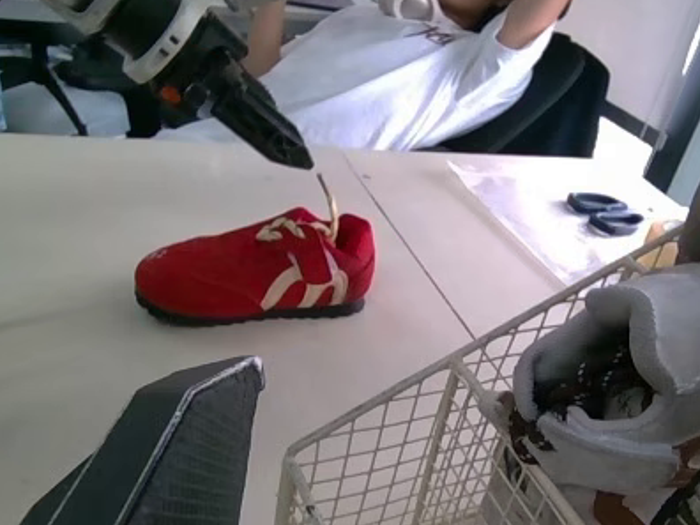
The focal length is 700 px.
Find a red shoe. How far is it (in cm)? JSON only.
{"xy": [274, 267], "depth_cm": 46.2}
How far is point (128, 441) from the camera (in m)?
0.07
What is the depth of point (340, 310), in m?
0.50
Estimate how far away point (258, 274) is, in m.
0.46
